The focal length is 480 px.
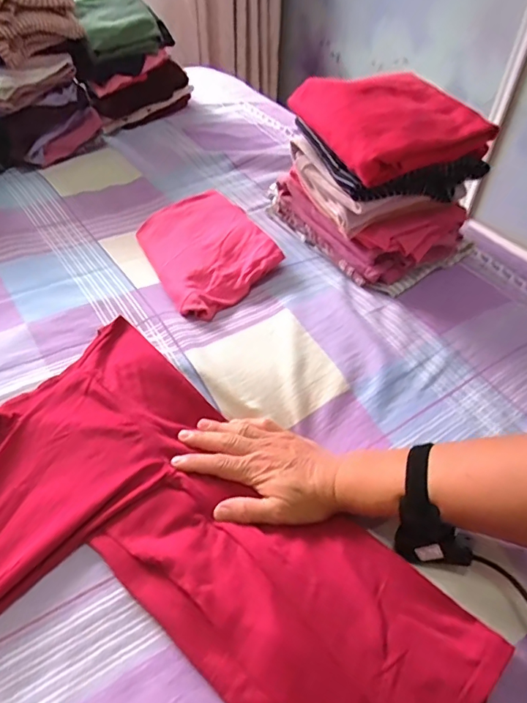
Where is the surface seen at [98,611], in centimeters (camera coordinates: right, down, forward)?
(-14.6, 22.9, 42.2)

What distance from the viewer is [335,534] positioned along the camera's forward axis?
474mm

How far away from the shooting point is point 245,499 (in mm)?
488

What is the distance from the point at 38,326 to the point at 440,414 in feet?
1.702

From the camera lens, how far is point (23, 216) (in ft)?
2.558

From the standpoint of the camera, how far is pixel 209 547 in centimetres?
46.0

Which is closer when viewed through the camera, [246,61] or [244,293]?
[244,293]

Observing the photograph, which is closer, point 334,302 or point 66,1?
point 334,302

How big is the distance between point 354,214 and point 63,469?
1.473ft

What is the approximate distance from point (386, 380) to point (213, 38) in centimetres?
138.1

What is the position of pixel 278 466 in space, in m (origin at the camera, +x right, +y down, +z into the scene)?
(0.016, 0.121, 0.503)

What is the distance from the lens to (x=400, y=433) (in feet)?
1.795

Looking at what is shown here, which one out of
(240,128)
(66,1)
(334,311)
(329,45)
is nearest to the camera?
(334,311)

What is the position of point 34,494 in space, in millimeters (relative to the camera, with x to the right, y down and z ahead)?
(-224, 140, 467)

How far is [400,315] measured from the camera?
25.44 inches

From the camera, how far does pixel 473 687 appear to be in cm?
38.3

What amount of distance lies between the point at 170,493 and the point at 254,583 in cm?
12.0

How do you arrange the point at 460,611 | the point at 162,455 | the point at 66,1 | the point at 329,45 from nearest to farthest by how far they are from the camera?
the point at 460,611 < the point at 162,455 < the point at 66,1 < the point at 329,45

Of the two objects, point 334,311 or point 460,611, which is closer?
point 460,611

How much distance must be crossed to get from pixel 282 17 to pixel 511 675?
5.512 feet

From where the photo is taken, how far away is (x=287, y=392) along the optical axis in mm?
588

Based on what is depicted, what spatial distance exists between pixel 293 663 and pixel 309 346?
348mm

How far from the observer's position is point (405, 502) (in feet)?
1.413
